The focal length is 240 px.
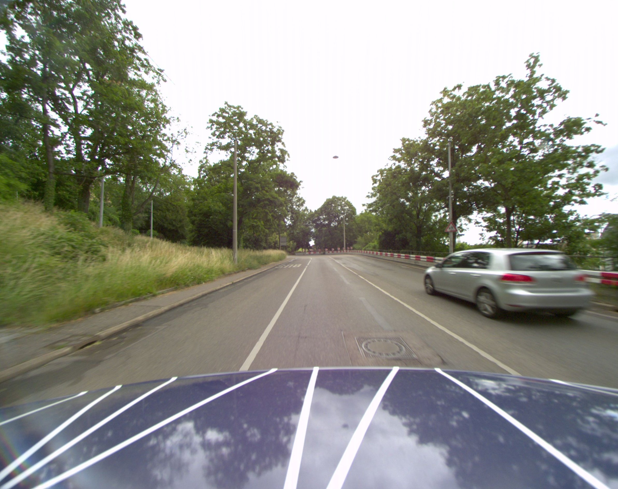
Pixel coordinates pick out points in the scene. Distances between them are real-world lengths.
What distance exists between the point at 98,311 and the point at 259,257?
1749 cm

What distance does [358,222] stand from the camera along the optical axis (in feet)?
236

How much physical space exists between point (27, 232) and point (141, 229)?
82.0m

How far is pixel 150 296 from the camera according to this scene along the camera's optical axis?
26.1 ft

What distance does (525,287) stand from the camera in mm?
3941

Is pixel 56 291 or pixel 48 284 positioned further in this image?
pixel 48 284

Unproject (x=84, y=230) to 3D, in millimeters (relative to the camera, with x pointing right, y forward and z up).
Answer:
(-9814, 10717, 587)

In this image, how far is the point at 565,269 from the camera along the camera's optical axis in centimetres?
347

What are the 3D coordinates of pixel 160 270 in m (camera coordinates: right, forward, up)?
(-5.44, 8.90, -0.96)

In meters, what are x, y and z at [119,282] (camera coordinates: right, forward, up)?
(-5.56, 7.15, -1.13)

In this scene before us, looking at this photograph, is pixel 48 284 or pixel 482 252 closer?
pixel 48 284

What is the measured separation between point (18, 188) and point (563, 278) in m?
20.8

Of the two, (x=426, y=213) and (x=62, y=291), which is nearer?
(x=62, y=291)

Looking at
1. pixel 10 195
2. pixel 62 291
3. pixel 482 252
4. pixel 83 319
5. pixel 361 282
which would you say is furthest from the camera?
pixel 482 252

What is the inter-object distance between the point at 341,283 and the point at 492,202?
41.5 feet

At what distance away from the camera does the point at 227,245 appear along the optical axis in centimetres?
4520

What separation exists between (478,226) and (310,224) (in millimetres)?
51068

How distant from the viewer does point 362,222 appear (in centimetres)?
6650

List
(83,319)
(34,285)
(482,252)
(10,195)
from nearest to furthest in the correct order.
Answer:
(83,319) < (34,285) < (10,195) < (482,252)

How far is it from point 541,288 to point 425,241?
29.7 metres

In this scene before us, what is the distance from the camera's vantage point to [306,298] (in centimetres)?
788

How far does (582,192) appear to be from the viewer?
707 inches

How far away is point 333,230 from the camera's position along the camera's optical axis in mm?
65172
